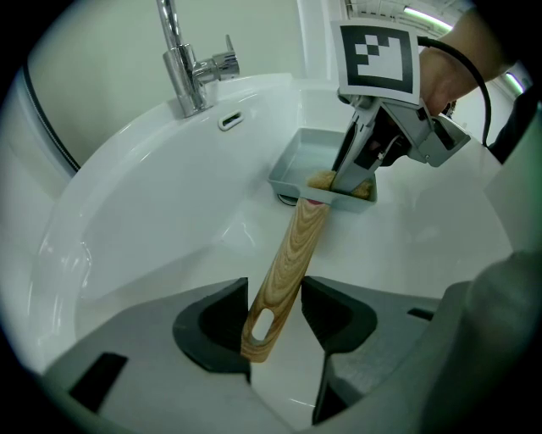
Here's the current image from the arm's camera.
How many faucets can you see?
One
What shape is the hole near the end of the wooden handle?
The hole is an elongated oval.
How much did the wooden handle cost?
I can't tell from the photo.
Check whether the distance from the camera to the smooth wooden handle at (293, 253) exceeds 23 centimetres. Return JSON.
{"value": false}
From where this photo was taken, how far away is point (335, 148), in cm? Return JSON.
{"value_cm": 26.4}
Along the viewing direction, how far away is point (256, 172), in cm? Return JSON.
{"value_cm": 22.1}
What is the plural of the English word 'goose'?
It's 'geese'.
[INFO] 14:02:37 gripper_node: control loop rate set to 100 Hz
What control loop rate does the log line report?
The log line reports a control loop rate of 100 Hz.
